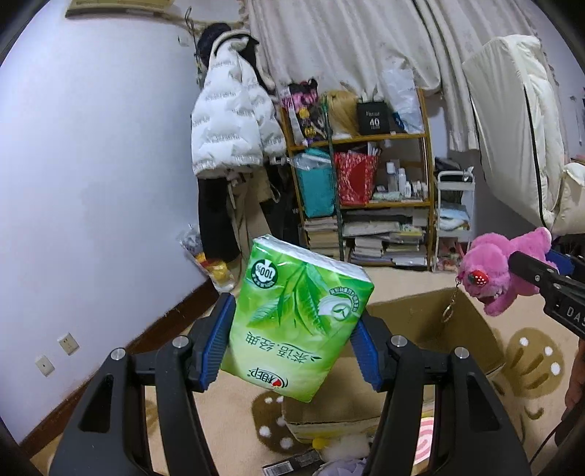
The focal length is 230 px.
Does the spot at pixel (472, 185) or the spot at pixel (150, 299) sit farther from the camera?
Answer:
spot at pixel (150, 299)
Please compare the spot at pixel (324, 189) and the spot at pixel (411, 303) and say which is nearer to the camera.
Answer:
spot at pixel (411, 303)
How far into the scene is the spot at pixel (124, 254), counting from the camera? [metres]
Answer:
0.892
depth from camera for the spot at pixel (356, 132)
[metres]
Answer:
0.978
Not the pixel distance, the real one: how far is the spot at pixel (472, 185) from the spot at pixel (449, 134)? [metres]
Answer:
0.327
